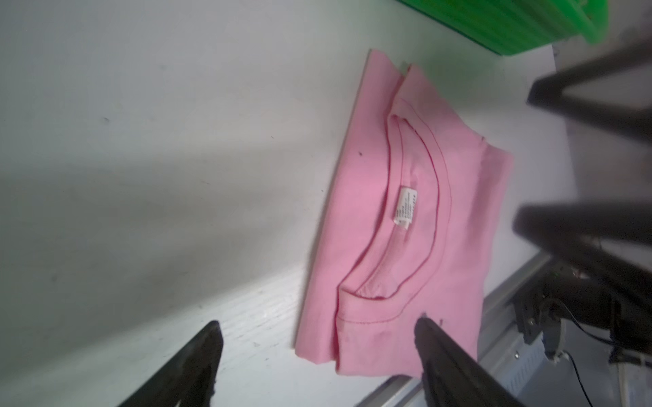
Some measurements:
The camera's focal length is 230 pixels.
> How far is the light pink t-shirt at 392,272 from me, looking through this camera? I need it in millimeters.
The depth is 200 millimeters.
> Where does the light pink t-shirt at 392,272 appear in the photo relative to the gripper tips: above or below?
In the photo, the light pink t-shirt at 392,272 is above the gripper tips.
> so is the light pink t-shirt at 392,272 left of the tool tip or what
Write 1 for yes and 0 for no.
0
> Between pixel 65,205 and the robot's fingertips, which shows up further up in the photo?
Pixel 65,205 is further up in the photo.
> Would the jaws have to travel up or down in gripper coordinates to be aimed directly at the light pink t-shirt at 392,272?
You'd move down.
